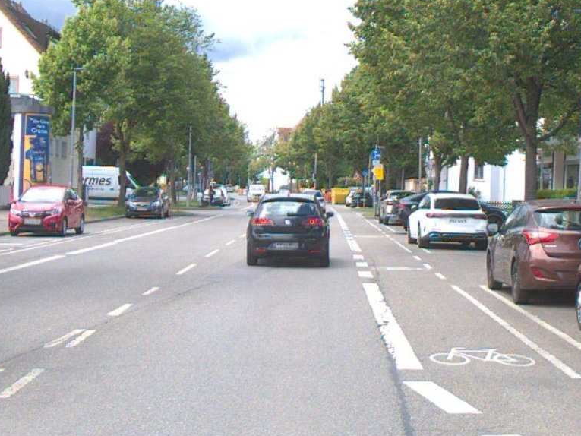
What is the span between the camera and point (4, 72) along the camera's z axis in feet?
183

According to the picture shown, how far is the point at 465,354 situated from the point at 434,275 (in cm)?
1172

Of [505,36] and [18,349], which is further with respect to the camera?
[505,36]

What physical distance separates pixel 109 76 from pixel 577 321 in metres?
42.0

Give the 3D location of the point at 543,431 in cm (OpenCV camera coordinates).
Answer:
(167, 134, 814)

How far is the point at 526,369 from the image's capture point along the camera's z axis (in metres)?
11.1

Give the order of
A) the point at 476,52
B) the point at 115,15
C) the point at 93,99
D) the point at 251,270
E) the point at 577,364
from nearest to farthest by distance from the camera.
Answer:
the point at 577,364, the point at 251,270, the point at 476,52, the point at 93,99, the point at 115,15

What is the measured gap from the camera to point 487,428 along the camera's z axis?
828 cm

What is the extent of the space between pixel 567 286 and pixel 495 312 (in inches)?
62.9

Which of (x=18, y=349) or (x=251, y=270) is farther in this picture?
(x=251, y=270)

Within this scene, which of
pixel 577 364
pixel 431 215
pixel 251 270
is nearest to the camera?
pixel 577 364

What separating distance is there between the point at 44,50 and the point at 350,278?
1765 inches

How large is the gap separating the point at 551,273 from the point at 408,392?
8.10 meters

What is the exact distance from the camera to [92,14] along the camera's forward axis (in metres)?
55.5

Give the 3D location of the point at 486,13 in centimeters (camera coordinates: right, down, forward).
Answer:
(565, -563, 3535)

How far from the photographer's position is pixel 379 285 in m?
20.8

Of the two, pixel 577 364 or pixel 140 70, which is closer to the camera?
pixel 577 364

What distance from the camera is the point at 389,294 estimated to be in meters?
19.1

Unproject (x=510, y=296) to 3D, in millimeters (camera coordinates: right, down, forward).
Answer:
(3407, 1158, 19050)

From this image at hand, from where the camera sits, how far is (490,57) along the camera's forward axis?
31236mm

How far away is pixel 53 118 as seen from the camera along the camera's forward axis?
53739 mm

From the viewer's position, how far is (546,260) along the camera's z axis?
17237 millimetres

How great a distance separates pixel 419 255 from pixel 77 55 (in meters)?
28.3
